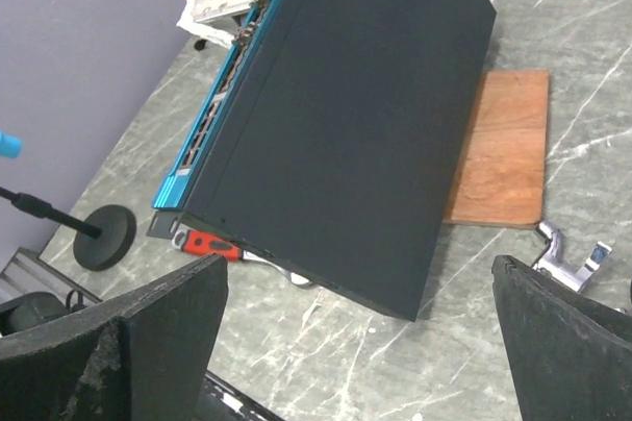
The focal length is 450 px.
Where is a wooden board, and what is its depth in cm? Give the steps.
Location: (497, 197)
Edge pixels: (465, 144), (545, 149)
Size in the image = sqrt((545 - 465)^2 + (149 - 144)^2) = 80 px
Actual size ≈ 9.7 cm
Depth = focal length * actual size / size in the image = 450 * 9.7 / 80 = 54.6 cm
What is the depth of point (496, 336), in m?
0.487
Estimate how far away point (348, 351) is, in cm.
52.9
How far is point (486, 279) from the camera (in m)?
0.515
